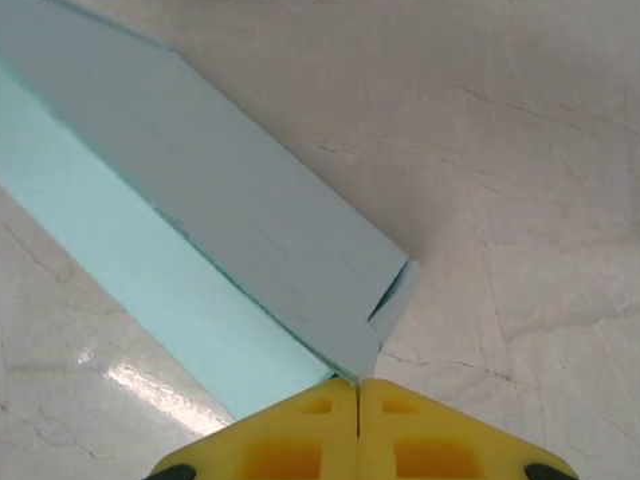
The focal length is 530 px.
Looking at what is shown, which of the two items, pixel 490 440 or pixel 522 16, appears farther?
pixel 522 16

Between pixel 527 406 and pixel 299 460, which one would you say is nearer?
pixel 299 460

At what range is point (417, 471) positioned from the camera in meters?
0.07

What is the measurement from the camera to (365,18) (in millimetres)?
229

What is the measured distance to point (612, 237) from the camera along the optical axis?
0.21 meters

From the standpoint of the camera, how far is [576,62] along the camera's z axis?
0.705ft

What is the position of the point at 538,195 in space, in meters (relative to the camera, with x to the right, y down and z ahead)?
(0.094, -0.019, 0.220)

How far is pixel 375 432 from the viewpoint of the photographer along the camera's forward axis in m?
0.07

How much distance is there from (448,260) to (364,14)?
0.12 m

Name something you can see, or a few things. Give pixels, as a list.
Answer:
- paper box (195,195)

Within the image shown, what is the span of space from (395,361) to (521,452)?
0.555 feet

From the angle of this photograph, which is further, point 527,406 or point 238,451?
point 527,406

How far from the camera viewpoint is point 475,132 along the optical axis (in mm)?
223

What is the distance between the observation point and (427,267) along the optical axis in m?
0.23

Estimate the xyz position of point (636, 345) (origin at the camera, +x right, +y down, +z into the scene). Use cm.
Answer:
(13.3, 4.4, 21.5)

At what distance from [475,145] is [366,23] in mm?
73

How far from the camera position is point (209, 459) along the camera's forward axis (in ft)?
0.22

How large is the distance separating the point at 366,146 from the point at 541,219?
0.08 metres
